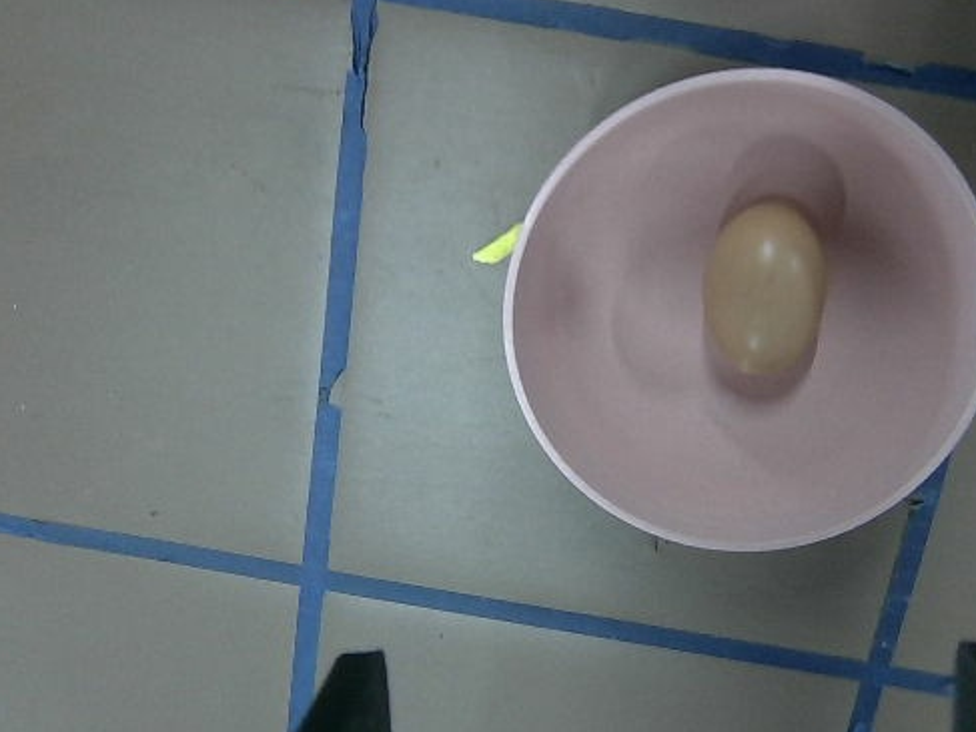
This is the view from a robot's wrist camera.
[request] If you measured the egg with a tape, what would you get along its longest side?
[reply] Approx. 5.8 centimetres.
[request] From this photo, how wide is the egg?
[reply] Approx. 4.0 centimetres.
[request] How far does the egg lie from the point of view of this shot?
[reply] Approx. 31.1 centimetres.
